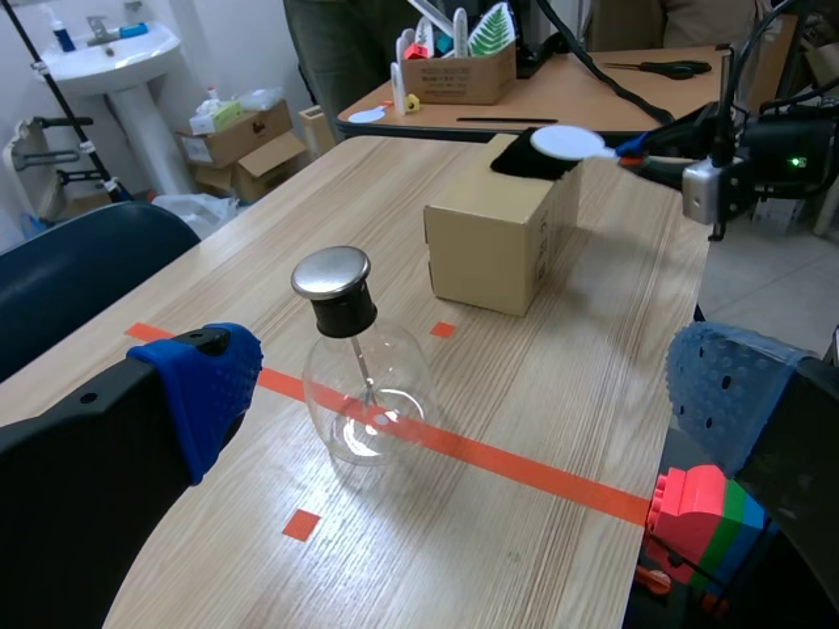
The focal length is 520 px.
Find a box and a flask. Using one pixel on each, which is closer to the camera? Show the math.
Box: at (500, 228), depth ≈ 44.0 cm
Flask: at (369, 389), depth ≈ 34.8 cm
Compare the depths: 34.8 < 44.0
Closer: flask
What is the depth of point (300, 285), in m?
0.309
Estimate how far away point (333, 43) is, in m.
1.356
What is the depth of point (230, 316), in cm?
55.2
